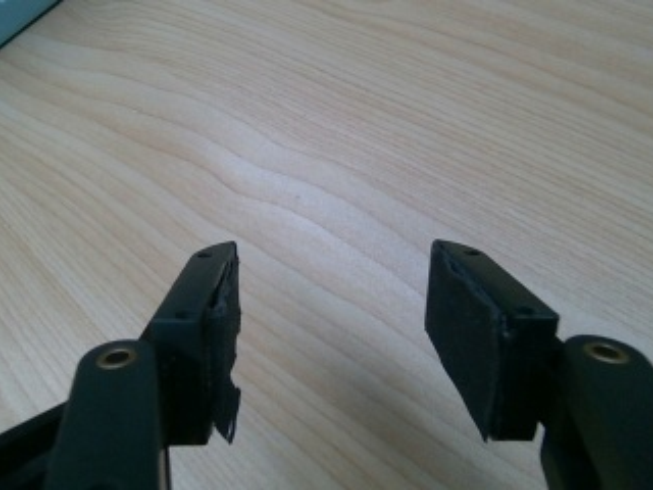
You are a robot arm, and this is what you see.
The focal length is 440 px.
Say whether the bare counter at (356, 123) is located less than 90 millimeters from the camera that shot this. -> No
